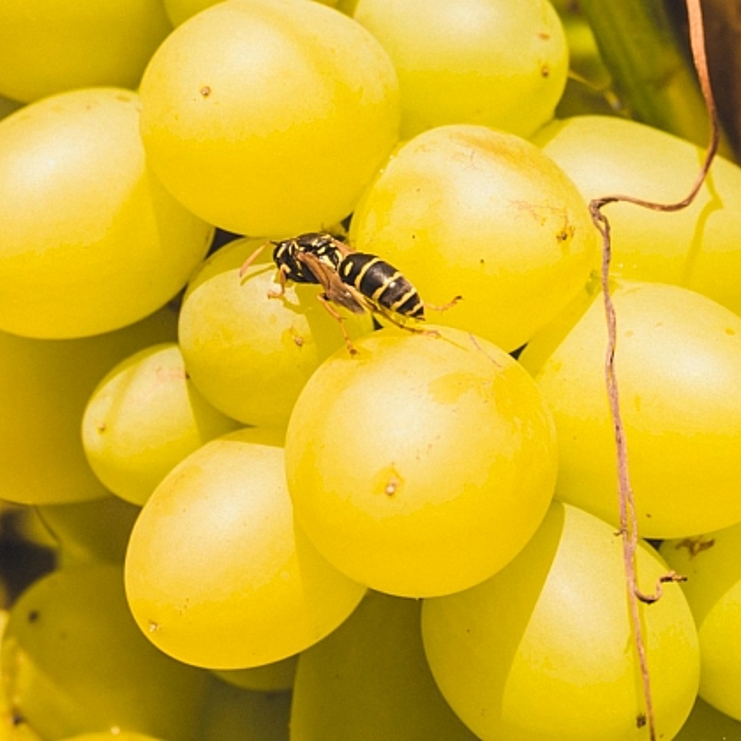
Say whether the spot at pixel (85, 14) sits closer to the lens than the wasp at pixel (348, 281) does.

nope

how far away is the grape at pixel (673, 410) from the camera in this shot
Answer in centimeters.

12.5 cm

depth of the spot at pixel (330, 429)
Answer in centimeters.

11.7 cm

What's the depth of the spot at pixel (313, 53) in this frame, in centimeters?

12.9 cm

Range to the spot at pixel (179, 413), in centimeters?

13.9 cm

